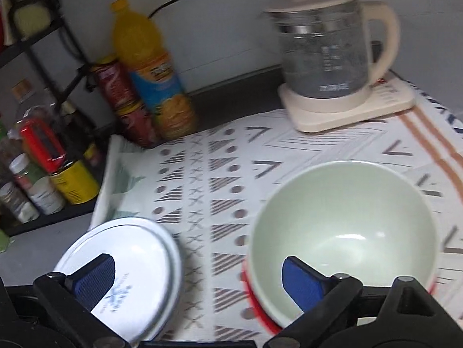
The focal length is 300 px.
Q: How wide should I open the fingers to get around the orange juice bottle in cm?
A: Approx. 7.7 cm
